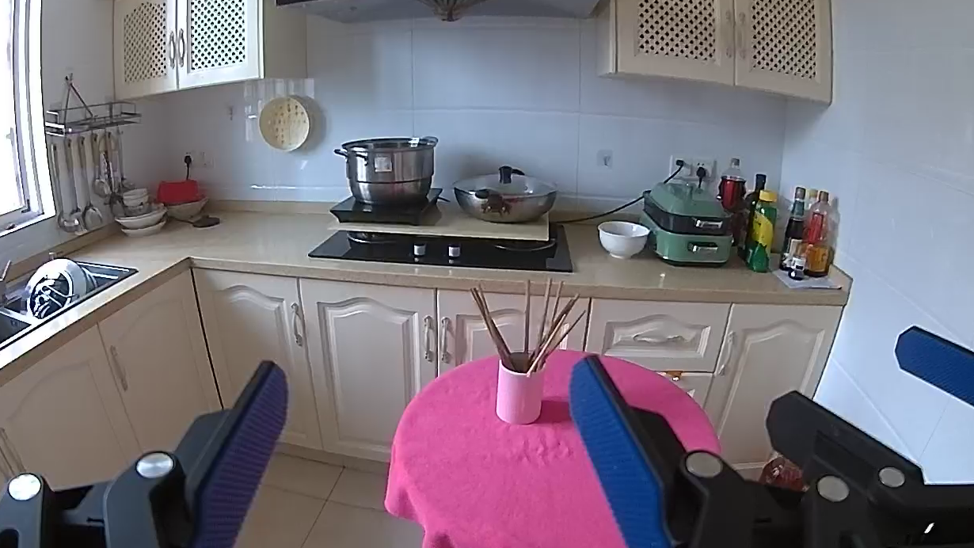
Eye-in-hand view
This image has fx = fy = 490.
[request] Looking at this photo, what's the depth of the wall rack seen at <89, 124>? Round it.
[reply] 148 cm
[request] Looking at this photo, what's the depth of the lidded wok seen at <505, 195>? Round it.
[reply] 132 cm
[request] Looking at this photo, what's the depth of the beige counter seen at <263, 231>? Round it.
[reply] 165 cm
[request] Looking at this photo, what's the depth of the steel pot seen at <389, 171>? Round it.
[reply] 140 cm
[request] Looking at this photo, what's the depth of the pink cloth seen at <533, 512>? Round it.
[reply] 59 cm
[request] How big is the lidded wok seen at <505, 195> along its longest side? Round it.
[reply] 30 cm
